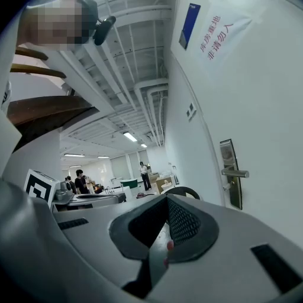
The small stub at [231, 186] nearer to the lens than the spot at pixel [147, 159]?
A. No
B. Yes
B.
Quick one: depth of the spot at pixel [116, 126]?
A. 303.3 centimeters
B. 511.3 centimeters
A.
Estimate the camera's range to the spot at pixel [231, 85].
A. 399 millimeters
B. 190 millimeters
B.
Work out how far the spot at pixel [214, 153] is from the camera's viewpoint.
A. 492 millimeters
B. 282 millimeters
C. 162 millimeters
A.
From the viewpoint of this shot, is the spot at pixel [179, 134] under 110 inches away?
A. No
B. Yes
B.
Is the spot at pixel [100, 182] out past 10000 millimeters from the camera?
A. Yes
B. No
B.
